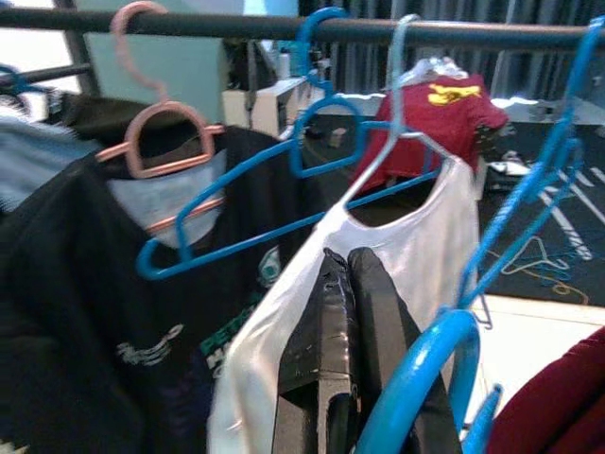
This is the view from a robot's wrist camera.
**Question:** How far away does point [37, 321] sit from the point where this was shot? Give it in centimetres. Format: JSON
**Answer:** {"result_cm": 34}

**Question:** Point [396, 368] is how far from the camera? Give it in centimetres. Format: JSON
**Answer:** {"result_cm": 6}

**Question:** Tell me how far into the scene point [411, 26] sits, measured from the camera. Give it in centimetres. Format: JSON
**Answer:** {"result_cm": 28}

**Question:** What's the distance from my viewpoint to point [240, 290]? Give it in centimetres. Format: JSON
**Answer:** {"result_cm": 47}

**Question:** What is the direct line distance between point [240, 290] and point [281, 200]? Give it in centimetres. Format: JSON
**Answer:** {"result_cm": 12}

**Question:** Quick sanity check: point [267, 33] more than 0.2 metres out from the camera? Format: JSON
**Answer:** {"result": true}

